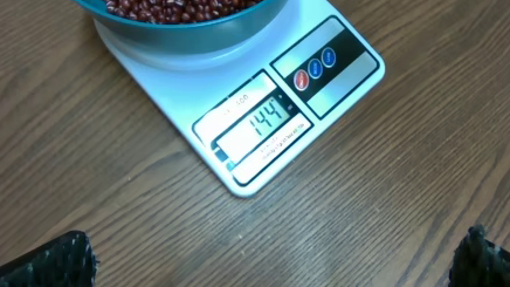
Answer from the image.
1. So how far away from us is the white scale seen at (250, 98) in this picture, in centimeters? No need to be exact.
27
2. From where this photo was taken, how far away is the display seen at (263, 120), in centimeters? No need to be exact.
27
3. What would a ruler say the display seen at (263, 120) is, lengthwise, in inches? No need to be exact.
2
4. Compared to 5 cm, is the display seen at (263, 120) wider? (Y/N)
N
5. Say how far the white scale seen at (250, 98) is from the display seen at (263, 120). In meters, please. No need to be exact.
0.02
